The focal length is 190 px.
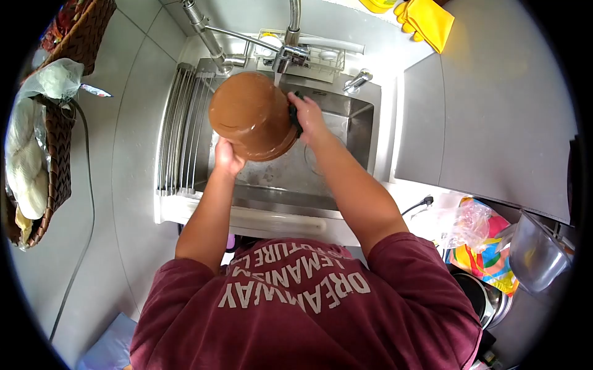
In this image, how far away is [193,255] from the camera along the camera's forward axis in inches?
11.50

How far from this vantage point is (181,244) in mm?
299

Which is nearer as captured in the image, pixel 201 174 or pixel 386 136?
pixel 386 136

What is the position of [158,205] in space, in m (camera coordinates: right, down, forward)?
(-0.393, 0.063, 0.450)

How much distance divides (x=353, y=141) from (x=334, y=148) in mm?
382

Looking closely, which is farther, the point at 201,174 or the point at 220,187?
the point at 201,174

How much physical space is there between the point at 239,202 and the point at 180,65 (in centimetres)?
48.0

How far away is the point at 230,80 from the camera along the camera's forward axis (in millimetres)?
299

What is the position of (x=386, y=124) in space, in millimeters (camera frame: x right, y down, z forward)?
(293, -185, 523)

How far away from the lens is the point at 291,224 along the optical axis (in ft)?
1.782

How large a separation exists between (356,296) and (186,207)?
48.9 cm

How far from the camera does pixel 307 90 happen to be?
0.692 metres

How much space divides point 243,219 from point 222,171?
7.52 inches

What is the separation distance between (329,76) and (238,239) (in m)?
0.628

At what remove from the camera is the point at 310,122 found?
363mm

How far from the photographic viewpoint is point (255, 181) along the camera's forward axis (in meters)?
0.730

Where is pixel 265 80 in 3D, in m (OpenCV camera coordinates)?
(-0.048, -0.178, 0.292)

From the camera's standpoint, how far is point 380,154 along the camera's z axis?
532 mm

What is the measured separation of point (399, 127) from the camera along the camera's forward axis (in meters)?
0.486

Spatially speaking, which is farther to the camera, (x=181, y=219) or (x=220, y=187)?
(x=181, y=219)

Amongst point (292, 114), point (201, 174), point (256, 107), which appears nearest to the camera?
point (256, 107)

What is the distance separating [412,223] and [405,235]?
0.416 metres

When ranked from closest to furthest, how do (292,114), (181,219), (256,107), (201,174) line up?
(256,107), (292,114), (181,219), (201,174)
